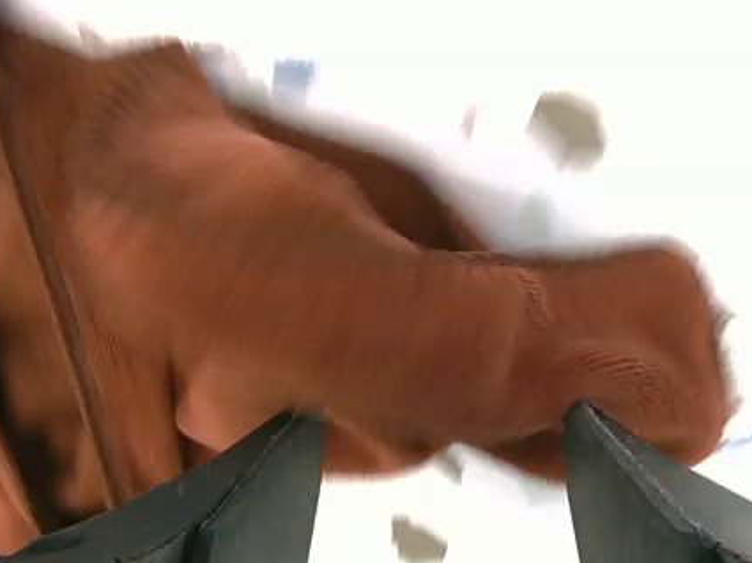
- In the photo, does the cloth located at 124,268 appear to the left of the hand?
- Yes.
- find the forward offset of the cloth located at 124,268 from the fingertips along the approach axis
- 3.2 cm.
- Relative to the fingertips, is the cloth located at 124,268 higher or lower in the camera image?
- Higher.
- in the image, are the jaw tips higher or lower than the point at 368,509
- Higher.
